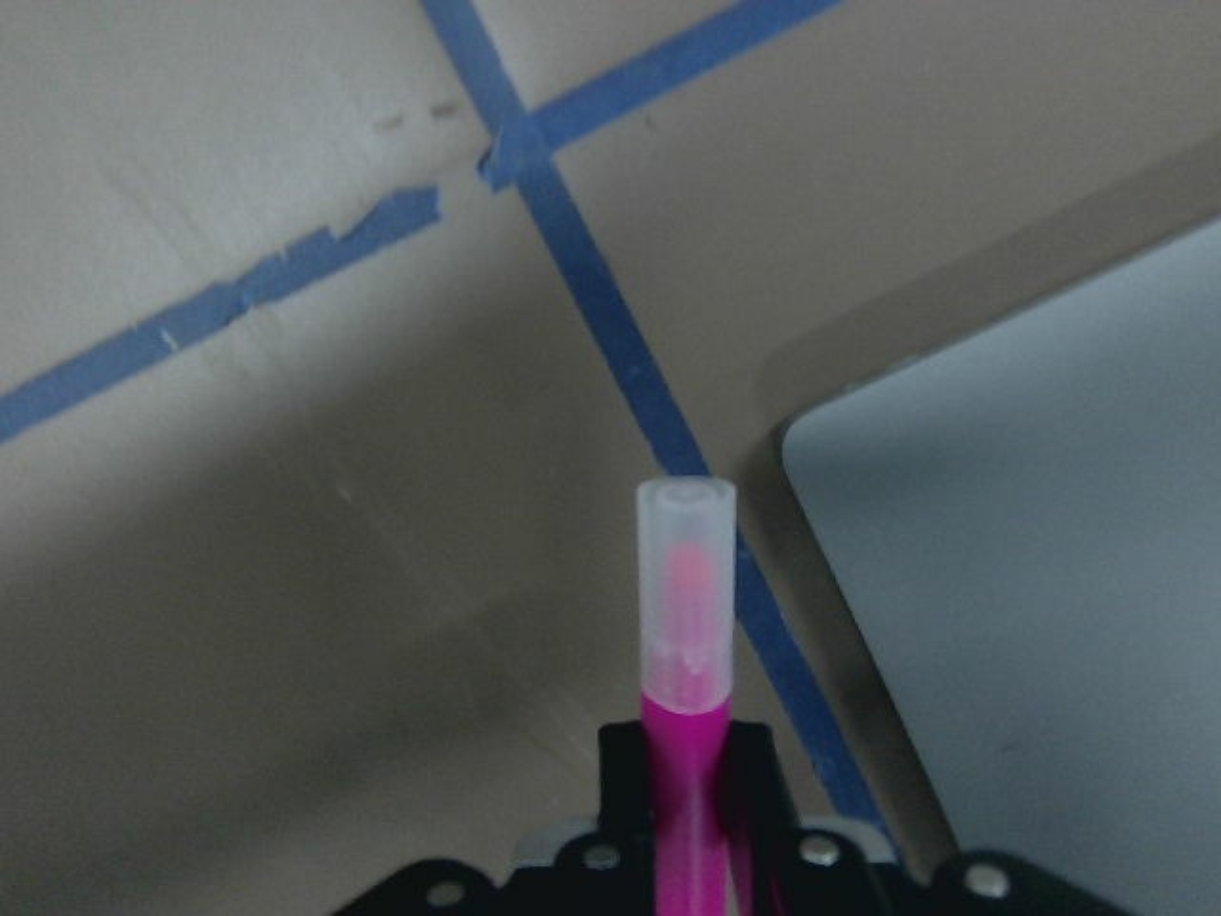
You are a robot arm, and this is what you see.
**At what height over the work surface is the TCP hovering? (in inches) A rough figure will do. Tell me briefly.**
I'd estimate 2 in.

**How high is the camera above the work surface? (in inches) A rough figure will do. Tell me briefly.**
The camera is at 8 in.

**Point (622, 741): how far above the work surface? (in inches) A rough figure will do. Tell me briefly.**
It's 3 in up.

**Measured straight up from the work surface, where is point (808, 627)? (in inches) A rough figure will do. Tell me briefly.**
It's 0 in up.

